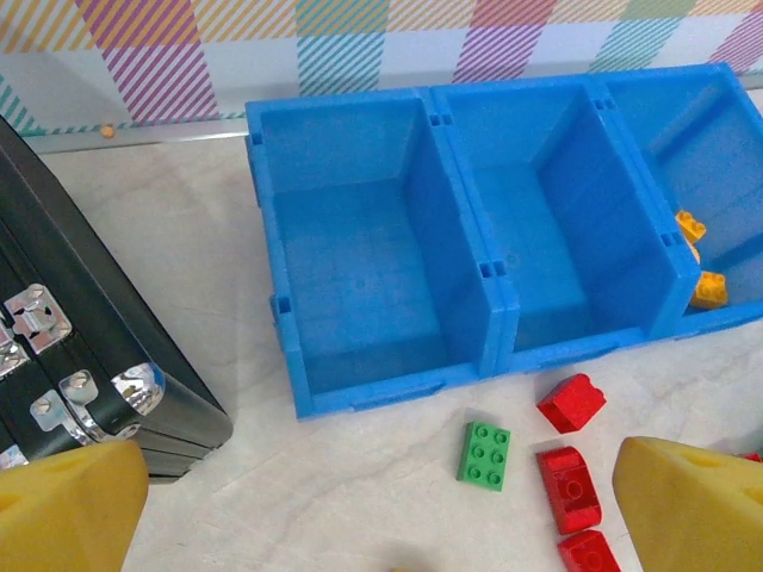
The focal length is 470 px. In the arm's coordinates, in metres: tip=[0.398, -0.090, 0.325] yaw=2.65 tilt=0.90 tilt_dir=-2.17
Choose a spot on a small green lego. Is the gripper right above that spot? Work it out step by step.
Small green lego: at (484, 455)
Spot straight below the gripper: (325, 495)
Error right in the picture ≈ 0.124 m
Error up in the picture ≈ 0.029 m
Picture right, in the arm's axes = (cos(yaw), sin(yaw)) = (cos(2.65), sin(2.65)) = (-0.882, 0.472)
Picture up, in the arm's axes = (-sin(yaw), cos(yaw)) = (-0.472, -0.882)
Move = error right · picture right + error up · picture up = 0.124 · (-0.882, 0.472) + 0.029 · (-0.472, -0.882) = (-0.123, 0.033) m
Goal = tip + move = (0.398, -0.090) + (-0.123, 0.033) = (0.275, -0.057) m
Distance to move = √((-0.123)² + 0.033²) = 0.127 m
Lined up (within 0.02 m)? 0.127 ≥ 0.02, so no
